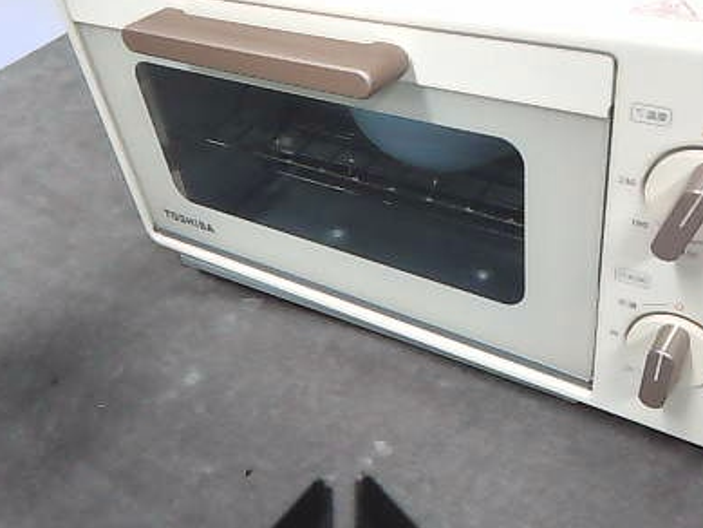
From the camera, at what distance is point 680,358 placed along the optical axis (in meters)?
0.313

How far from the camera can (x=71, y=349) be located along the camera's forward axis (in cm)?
49.2

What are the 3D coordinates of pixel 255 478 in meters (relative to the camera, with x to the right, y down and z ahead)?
(-0.048, 0.107, 0.399)

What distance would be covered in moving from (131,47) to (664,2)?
0.231 m

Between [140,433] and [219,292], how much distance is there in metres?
0.115

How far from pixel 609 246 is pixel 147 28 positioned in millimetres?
221

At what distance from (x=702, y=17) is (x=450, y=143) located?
0.104 metres

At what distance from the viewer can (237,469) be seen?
1.327ft

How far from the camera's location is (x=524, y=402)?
0.414 meters

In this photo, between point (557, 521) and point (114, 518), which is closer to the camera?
point (557, 521)

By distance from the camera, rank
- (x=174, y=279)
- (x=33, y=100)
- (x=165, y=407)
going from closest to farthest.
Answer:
(x=165, y=407) < (x=174, y=279) < (x=33, y=100)

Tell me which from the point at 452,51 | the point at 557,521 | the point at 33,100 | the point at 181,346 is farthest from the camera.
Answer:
the point at 33,100

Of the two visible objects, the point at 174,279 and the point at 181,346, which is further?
the point at 174,279

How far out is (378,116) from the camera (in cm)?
35.0

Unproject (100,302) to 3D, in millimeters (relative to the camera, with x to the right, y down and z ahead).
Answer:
(-162, 25, 523)

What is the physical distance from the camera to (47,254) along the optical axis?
57.3 centimetres

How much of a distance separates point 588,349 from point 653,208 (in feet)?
0.298

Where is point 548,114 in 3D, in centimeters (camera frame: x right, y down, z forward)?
(7.1, -5.3, 29.7)

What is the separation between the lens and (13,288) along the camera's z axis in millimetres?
548

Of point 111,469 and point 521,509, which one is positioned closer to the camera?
point 521,509

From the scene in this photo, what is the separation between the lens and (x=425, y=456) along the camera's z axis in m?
0.396

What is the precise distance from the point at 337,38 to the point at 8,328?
311mm

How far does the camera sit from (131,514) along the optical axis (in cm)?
39.2
